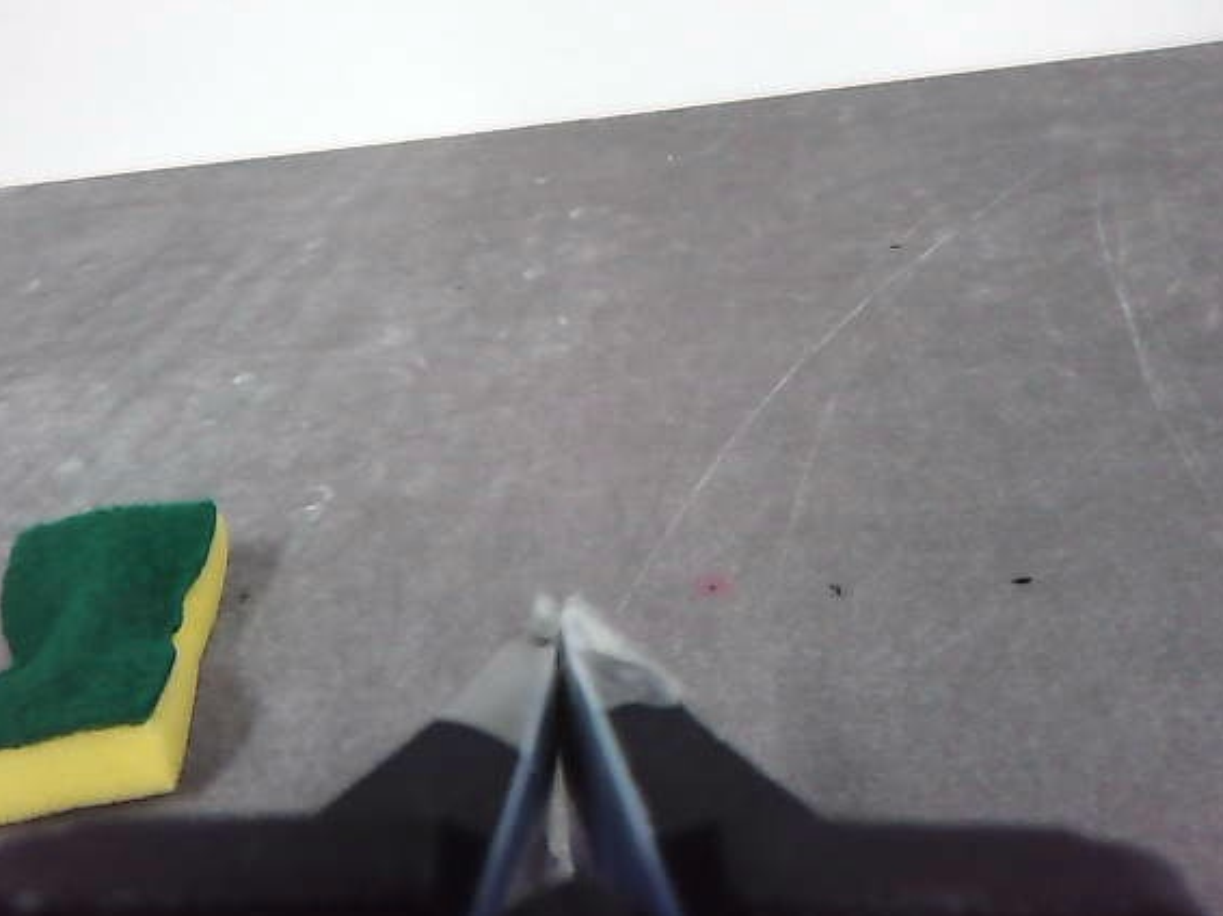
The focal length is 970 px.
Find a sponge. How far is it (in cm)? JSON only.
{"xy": [109, 590], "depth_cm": 29.4}
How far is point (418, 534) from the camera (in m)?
0.35
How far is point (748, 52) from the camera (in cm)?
71.7
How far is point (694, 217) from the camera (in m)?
0.56
